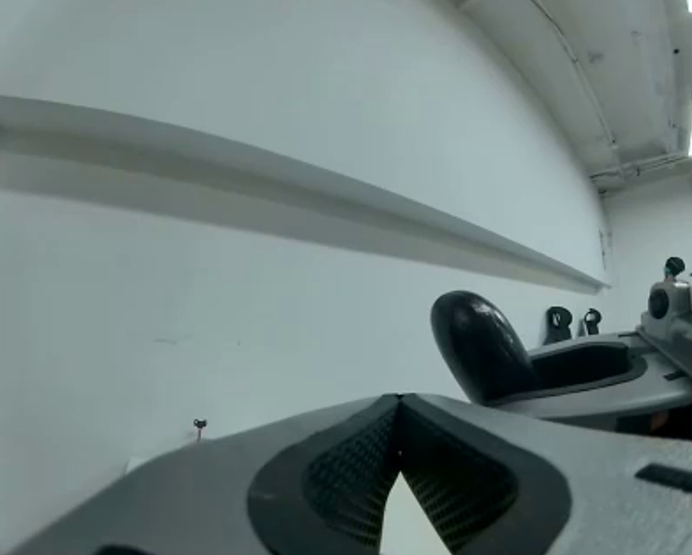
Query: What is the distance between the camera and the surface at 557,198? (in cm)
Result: 173.2 cm or so.
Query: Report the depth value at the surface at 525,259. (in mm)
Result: Approximately 1539 mm.
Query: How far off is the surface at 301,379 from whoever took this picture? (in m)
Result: Around 0.765 m.
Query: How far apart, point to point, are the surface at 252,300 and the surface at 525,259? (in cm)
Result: Approximately 168.3 cm.
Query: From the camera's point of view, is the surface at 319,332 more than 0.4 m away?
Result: yes
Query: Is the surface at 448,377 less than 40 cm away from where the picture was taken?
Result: no
